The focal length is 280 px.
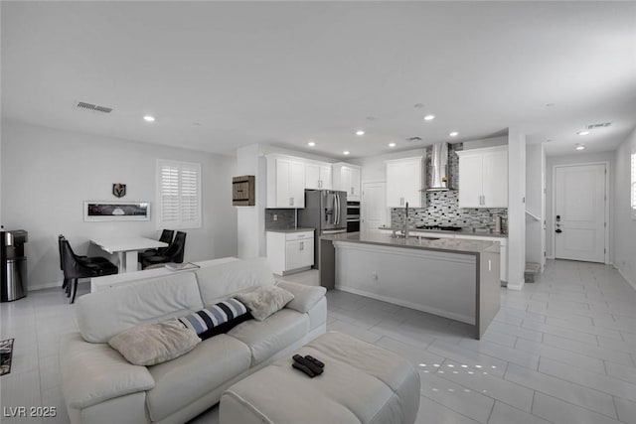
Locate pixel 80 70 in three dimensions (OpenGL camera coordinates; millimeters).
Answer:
(-2318, 1390, -2771)

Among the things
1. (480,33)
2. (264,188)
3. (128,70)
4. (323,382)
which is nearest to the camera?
(323,382)

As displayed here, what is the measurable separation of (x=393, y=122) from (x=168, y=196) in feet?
16.1

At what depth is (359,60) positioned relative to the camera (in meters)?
2.60

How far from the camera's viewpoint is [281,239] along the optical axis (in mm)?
5781

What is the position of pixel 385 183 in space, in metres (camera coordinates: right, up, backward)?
(1.72, 0.74, -7.25)

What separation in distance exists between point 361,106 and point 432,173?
2.92 metres

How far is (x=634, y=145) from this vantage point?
468 centimetres

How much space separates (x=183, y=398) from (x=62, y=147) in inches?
214

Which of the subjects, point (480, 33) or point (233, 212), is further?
point (233, 212)

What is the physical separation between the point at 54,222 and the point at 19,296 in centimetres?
124

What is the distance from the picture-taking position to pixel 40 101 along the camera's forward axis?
3615mm

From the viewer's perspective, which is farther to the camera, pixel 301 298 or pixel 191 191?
pixel 191 191

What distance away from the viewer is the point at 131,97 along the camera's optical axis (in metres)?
3.47

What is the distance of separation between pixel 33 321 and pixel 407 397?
14.3 ft

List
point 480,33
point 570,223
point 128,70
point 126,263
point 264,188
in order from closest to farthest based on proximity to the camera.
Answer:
point 480,33
point 128,70
point 126,263
point 264,188
point 570,223

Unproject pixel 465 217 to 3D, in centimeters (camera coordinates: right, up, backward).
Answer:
(312, -13, -598)

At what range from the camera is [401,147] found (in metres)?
6.37

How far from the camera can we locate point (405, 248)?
372cm

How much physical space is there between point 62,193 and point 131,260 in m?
1.94

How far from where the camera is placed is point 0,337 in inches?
118

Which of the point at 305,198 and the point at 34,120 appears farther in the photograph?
the point at 305,198

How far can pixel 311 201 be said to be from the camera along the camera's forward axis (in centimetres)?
643
